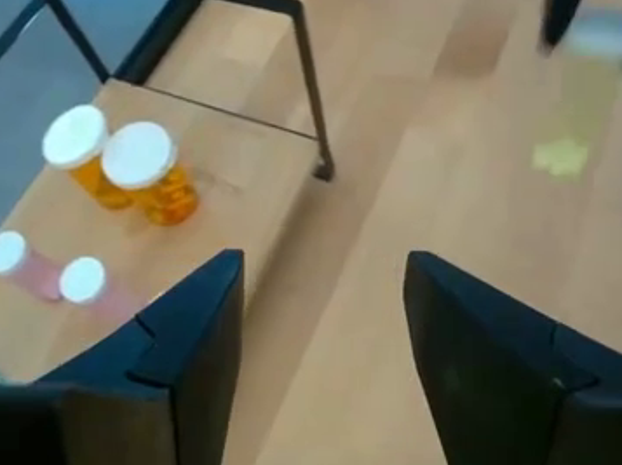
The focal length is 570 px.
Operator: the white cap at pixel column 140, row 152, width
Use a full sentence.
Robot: The width across the white cap at pixel column 140, row 152 works out to 5 centimetres.
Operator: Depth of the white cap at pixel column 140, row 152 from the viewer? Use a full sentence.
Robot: The white cap at pixel column 140, row 152 appears at a camera distance of 35 centimetres.
